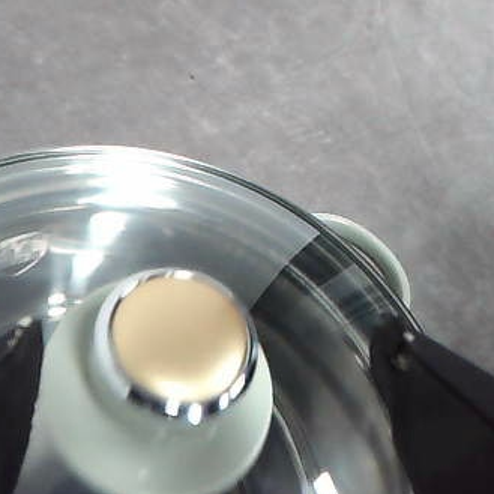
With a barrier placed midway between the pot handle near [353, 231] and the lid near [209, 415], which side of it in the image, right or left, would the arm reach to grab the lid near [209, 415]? Left.
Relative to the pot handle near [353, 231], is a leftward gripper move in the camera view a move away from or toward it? Away from.
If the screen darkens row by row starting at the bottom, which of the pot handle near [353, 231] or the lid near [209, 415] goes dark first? The lid.
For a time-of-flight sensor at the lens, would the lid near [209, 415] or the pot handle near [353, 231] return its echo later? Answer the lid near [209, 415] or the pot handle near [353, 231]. The pot handle.
